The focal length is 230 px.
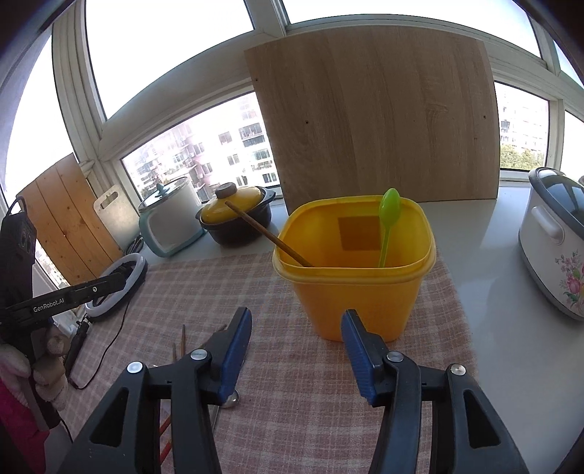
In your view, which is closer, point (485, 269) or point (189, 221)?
point (485, 269)

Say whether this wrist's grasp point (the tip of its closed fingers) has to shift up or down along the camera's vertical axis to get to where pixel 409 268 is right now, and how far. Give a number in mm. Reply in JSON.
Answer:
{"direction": "up", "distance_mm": 26}

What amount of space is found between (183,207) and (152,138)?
0.296 m

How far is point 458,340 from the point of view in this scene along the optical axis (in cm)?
20.5

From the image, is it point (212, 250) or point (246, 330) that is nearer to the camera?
point (246, 330)

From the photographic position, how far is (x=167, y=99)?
41.7 centimetres

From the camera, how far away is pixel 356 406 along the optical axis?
0.639 ft

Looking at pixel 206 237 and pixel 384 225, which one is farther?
pixel 206 237

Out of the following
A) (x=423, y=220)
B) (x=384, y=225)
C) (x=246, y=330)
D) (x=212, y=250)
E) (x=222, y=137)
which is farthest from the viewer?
(x=222, y=137)

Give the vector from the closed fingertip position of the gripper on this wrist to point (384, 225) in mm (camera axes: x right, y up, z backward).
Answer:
(96, 66, -96)

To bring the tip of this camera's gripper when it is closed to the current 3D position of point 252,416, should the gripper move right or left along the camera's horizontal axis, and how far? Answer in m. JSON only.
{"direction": "left", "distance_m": 0.051}

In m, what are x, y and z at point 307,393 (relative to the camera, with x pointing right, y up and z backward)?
(0.016, -0.161, -0.221)

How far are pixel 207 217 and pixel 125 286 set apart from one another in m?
0.277

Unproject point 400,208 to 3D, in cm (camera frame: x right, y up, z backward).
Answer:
(11.2, 4.7, -21.5)

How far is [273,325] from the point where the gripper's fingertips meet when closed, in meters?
0.194

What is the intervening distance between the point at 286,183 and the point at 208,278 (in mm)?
264

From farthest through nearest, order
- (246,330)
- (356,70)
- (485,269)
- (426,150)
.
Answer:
(426,150), (356,70), (485,269), (246,330)

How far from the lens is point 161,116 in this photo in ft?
1.462

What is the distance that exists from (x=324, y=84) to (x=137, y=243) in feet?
2.476

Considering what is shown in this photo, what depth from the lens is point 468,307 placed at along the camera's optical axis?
0.235m

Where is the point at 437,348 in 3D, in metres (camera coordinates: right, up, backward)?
(0.173, -0.115, -0.213)

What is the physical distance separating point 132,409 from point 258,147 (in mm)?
626

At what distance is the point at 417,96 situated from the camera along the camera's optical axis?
317 mm

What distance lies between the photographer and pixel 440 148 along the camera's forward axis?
367 mm

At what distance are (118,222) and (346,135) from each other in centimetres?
78.8

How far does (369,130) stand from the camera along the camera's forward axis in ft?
1.261

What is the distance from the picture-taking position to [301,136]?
419 millimetres
